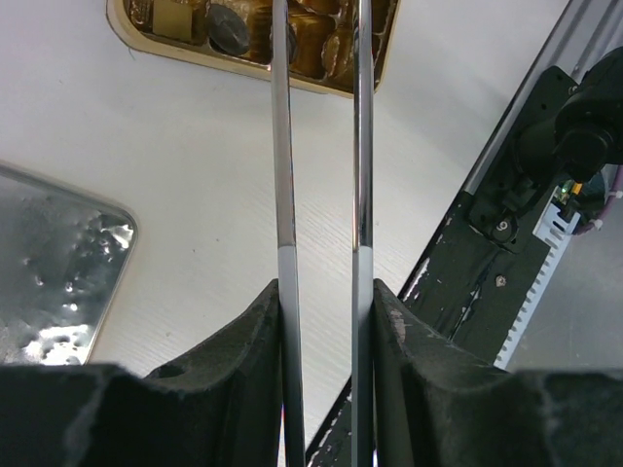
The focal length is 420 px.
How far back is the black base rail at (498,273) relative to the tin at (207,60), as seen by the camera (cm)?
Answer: 8.2cm
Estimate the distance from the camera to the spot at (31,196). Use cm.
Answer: 32.5cm
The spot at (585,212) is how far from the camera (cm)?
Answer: 43.0cm
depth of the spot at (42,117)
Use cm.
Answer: 33.2cm
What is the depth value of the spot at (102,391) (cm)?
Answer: 3.8cm
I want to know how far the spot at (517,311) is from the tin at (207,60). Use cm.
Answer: 35.8cm
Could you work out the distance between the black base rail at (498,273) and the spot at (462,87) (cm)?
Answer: 18.9cm
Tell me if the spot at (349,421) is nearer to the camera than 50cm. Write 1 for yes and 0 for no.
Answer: 1
